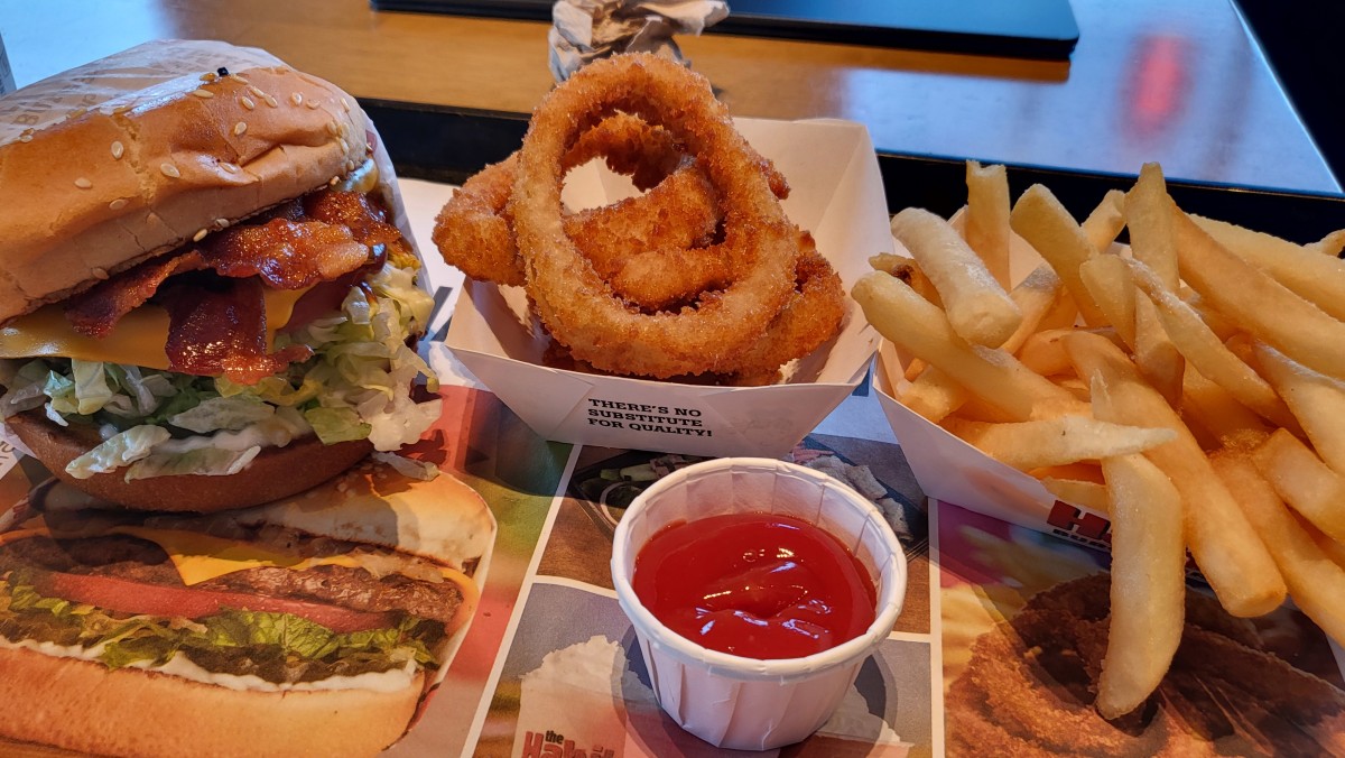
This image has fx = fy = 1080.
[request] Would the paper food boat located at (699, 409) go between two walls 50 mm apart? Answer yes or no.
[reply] no
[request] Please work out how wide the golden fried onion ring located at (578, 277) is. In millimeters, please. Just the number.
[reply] 68
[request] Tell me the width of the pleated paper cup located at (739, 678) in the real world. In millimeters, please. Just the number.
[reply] 62
